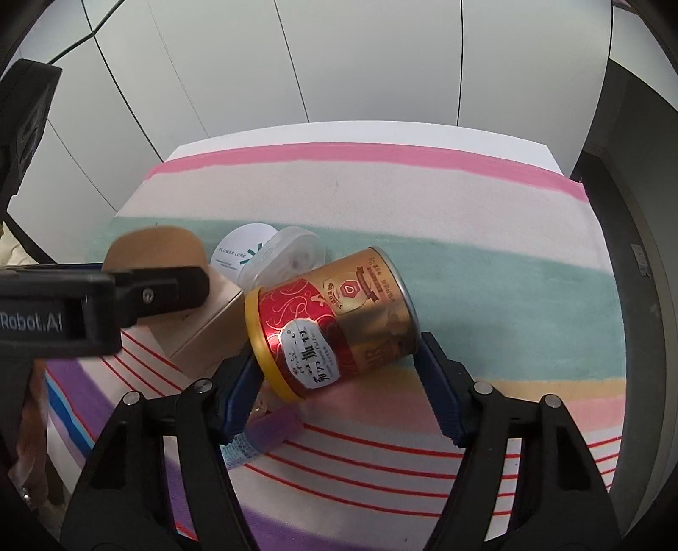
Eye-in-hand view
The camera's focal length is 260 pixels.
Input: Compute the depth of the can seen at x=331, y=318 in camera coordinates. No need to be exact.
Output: 9 centimeters
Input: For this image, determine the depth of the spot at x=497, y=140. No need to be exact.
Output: 22 centimeters
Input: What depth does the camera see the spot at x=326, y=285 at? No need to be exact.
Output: 10 centimeters
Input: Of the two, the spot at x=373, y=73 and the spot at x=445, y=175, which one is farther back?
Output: The spot at x=373, y=73
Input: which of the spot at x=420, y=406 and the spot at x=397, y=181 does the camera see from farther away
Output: The spot at x=397, y=181
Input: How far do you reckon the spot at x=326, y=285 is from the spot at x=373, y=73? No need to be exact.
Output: 72 centimeters
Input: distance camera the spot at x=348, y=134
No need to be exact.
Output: 25 centimeters
